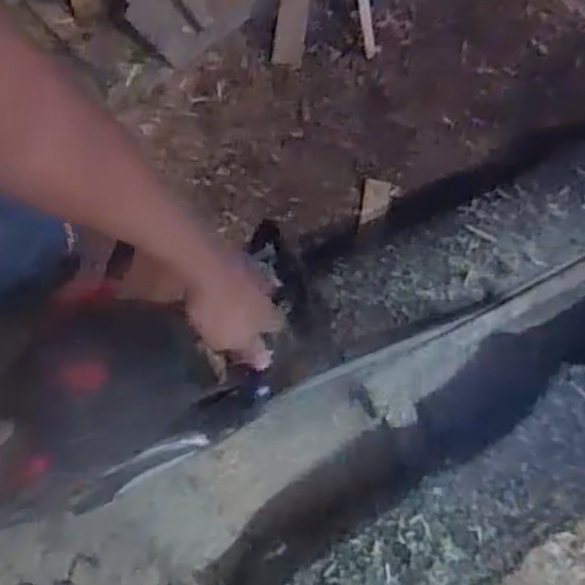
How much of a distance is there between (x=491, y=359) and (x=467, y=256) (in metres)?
0.23

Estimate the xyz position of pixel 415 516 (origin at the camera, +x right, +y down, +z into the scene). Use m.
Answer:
(0.164, 0.313, 0.990)

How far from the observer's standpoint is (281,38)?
1.28 meters

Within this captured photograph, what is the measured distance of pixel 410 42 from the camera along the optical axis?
1310 millimetres

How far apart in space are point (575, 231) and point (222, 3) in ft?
2.25

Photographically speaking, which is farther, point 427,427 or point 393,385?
point 427,427

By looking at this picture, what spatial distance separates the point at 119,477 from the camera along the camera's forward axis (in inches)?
24.93

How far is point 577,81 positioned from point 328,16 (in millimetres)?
468

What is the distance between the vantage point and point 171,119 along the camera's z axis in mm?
1209

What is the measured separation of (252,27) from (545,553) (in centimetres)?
101.6

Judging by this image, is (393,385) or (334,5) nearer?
(393,385)

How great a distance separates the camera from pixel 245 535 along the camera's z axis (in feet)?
3.38

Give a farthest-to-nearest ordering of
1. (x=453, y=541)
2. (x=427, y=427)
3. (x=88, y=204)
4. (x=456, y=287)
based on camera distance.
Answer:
(x=427, y=427)
(x=456, y=287)
(x=453, y=541)
(x=88, y=204)

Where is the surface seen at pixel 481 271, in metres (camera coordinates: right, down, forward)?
(0.276, -0.029, 1.104)

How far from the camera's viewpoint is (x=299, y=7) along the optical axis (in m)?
1.27

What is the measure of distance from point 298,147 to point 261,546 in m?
0.69

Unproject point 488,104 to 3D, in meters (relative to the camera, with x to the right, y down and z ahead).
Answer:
(0.343, -0.337, 1.335)

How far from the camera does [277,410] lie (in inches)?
46.05

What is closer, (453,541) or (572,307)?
(453,541)

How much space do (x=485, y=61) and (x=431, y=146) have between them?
0.20 meters

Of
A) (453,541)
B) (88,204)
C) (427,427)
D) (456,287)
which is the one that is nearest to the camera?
(88,204)

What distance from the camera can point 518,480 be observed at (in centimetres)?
103.4

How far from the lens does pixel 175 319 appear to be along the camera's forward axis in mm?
649
